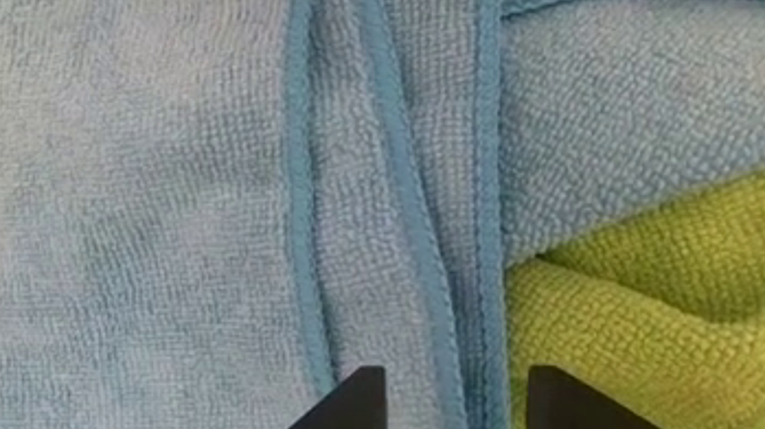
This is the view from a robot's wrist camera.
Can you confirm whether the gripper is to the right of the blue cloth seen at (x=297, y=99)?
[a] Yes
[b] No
[a]
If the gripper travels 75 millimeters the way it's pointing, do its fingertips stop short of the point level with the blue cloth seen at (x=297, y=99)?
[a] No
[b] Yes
[a]
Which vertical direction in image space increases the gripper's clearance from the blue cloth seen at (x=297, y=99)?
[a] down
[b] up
[a]
